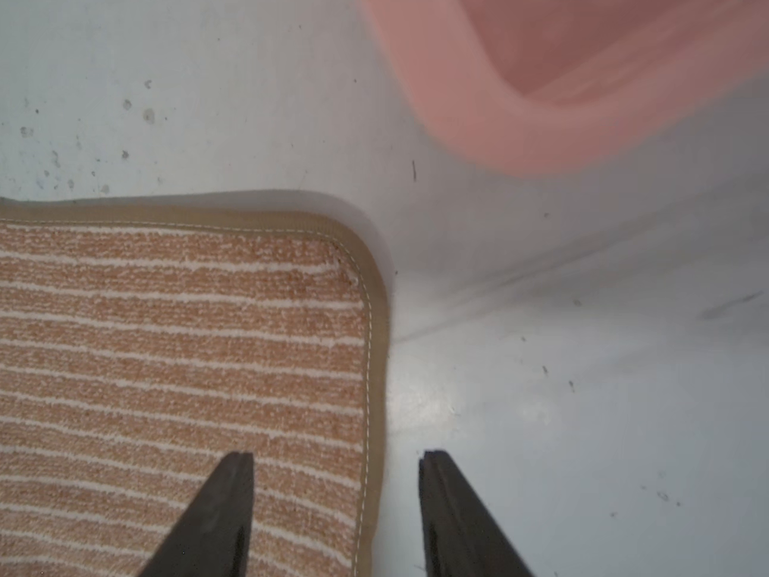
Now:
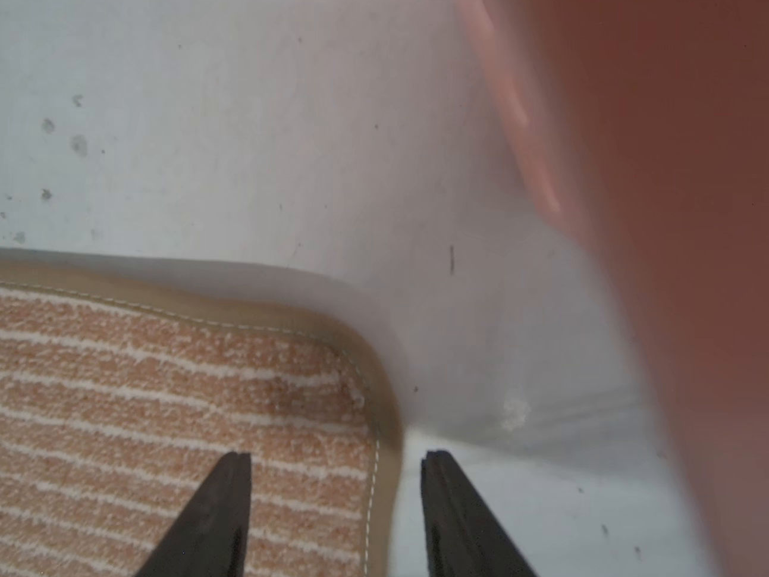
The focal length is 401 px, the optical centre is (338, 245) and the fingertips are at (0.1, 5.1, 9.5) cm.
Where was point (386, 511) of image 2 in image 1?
[381, 369]
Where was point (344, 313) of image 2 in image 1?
[341, 217]
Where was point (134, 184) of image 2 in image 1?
[187, 139]
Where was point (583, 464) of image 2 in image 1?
[523, 317]
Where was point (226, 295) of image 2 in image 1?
[256, 208]
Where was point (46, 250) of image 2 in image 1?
[124, 197]
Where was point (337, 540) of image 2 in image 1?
[345, 398]
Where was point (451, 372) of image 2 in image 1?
[422, 257]
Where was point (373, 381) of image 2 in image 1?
[364, 266]
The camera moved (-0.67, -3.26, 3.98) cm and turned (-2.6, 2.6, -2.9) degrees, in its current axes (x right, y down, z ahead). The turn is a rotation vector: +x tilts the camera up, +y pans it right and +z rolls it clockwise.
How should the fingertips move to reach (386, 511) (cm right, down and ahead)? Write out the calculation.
In image 1: (381, 369)
Lens distortion: small
Without the rotation = (381, 369) rotated by (2.6, -2.6, 2.9) degrees = (356, 350)
Shift in y = 350 - 511 = -161 px
Pixels from centre = 350 - 245 = 105 px
Depth = (focal length * move down - pixels from centre * move ahead) / shift = (401 * (-3.26) - 105 * 3.98) / (-161) = (-1307.26 - 417.9) / (-161) = -1725.16 / (-161) = 10.7 cm
Right of the camera ≈ 1.3 cm
Down from the camera ≈ 6.6 cm
Offset = (right, down, depth) - fingertips = (1.3, 6.6, 10.7) - (0.1, 5.1, 9.5) = (1.2, 1.5, 1.2) cm
Between the fingers? no
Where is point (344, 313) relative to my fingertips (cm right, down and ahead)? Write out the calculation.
In image 1: (341, 217)
Lens distortion: small
Without the rotation = (341, 217) rotated by (2.6, -2.6, 2.9) degrees = (325, 198)
Shift in y = 198 - 313 = -115 px
Pixels from centre = 198 - 245 = -47 px
Depth = (focal length * move down - pixels from centre * move ahead) / shift = (401 * (-3.26) - (-47) * 3.98) / (-115) = (-1307.26 - (-187.06)) / (-115) = -1120.2 / (-115) = 9.7 cm
Right of the camera ≈ 0.1 cm
Down from the camera ≈ 1.5 cm
Offset = (right, down, depth) - fingertips = (0.1, 1.5, 9.7) - (0.1, 5.1, 9.5) = (0.0, -3.6, 0.2) cm
Between the fingers? no
